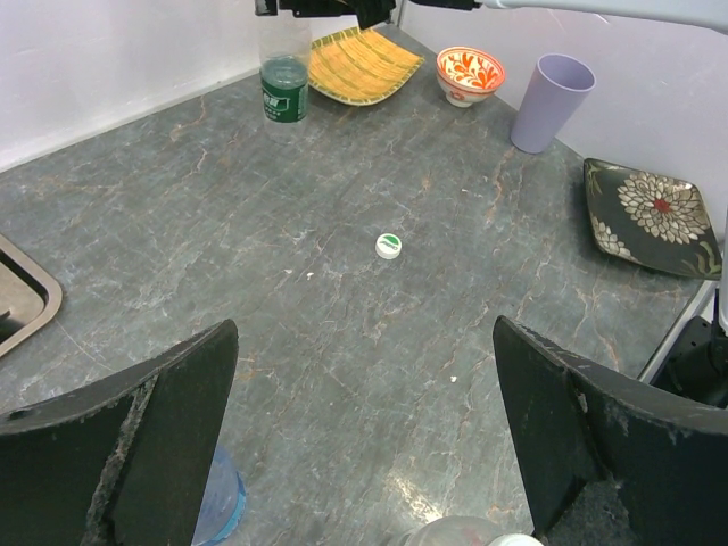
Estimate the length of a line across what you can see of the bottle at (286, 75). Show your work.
Actual size ≈ 5.6 cm
Edges: (262, 78), (307, 74)
Size in pixels = √((307 - 262)² + (78 - 74)²) = 45 px
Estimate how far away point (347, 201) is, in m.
0.601
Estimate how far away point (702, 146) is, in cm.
65.5
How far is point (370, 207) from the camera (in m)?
0.601
